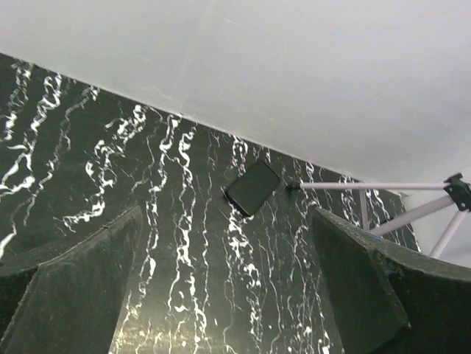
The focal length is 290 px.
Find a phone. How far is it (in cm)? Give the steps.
Position in the image: (252, 188)
Edge pixels: (241, 176), (265, 199)
Span in the image = √((265 − 241)² + (199 − 176)²) = 33 px
True span ≈ 7.2 cm
Distance = focal length × true span ÷ span in the image = 290 × 7.2 ÷ 33 = 63.3 cm
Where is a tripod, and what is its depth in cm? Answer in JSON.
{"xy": [458, 191], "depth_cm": 50.0}
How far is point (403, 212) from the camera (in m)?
0.89
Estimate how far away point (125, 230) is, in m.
0.13
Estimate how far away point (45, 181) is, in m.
0.44
